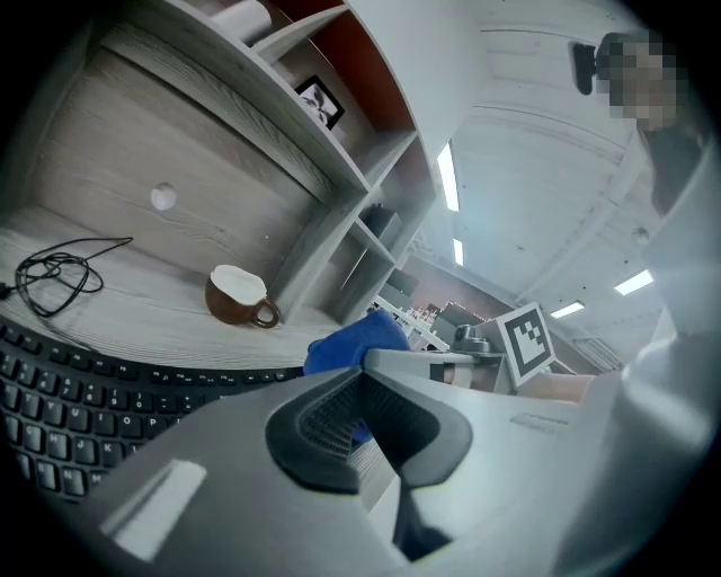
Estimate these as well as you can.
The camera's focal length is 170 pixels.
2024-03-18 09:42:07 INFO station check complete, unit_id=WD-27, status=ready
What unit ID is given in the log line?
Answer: WD-27
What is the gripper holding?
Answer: A blue cloth
State how much farther from the camera the brown mug at (237, 296) is than the blue cloth at (352, 339). Answer in cm.
Answer: 5
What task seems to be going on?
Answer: Probably wiping or tidying a desk
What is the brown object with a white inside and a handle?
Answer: A mug
